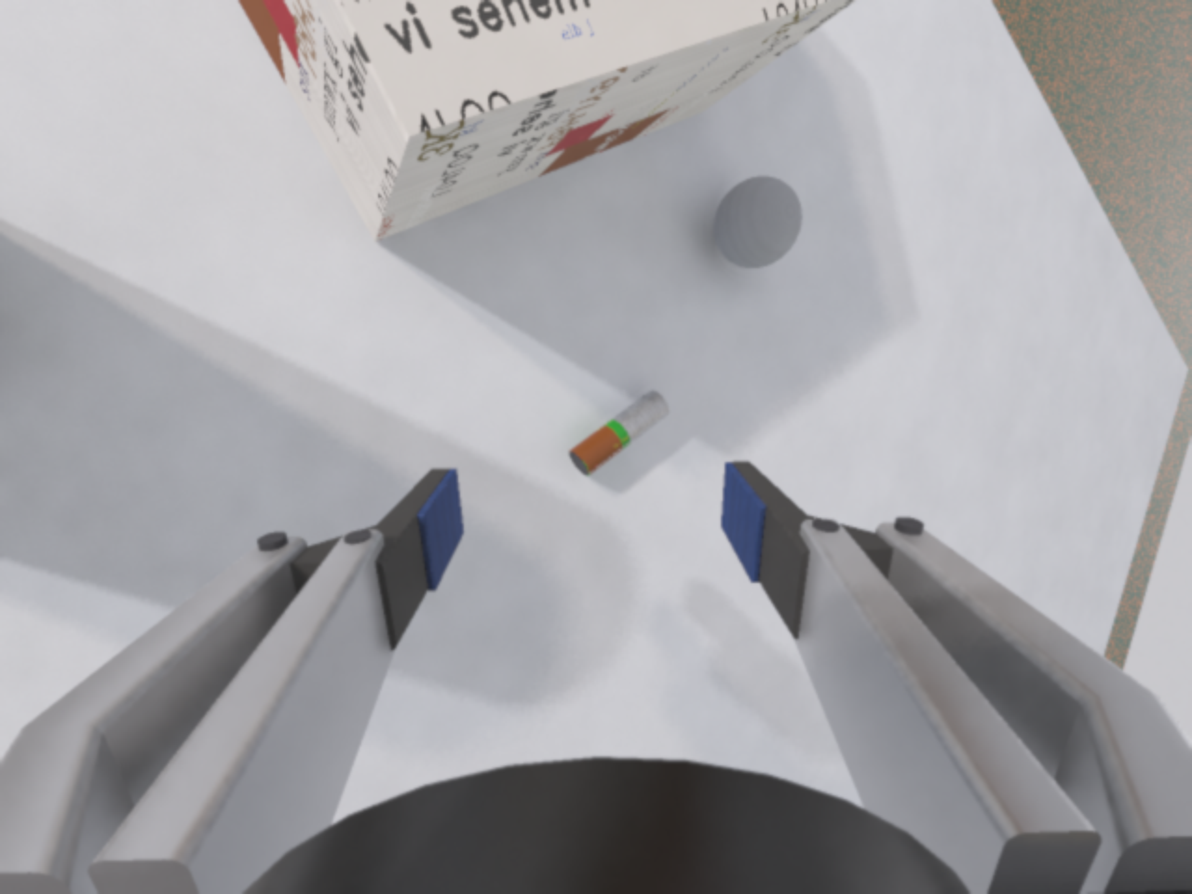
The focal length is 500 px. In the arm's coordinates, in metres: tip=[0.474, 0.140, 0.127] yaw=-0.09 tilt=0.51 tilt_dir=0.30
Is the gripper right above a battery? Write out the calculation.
Battery: at (619, 433)
Spot straight below the gripper: (495, 457)
Offset right in the image ≈ 0.052 m
Offset up in the image ≈ 0.008 m
Image right, in the arm's axes = (cos(yaw), sin(yaw)) = (cos(-0.09), sin(-0.09)) = (0.996, -0.090)
Image up, in the arm's axes = (-sin(yaw), cos(yaw)) = (0.090, 0.996)
Move = offset right · image right + offset up · image up = 0.052 · (0.996, -0.090) + 0.008 · (0.090, 0.996) = (0.053, 0.003) m
Target = tip + move = (0.474, 0.140) + (0.053, 0.003) = (0.527, 0.143) m
Distance to move = √(0.053² + 0.003²) = 0.053 m
Lined up (within 0.02 m)? 0.053 ≥ 0.02, so no
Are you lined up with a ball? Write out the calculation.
Ball: at (757, 222)
Spot straight below the gripper: (495, 457)
Offset right in the image ≈ 0.112 m
Offset up in the image ≈ 0.097 m
Image right, in the arm's axes = (cos(yaw), sin(yaw)) = (cos(-0.09), sin(-0.09)) = (0.996, -0.090)
Image up, in the arm's axes = (-sin(yaw), cos(yaw)) = (0.090, 0.996)
Move = offset right · image right + offset up · image up = 0.112 · (0.996, -0.090) + 0.097 · (0.090, 0.996) = (0.120, 0.087) m
Target = tip + move = (0.474, 0.140) + (0.120, 0.087) = (0.594, 0.227) m
Distance to move = √(0.120² + 0.087²) = 0.148 m
Lined up (within 0.02 m)? 0.148 ≥ 0.02, so no
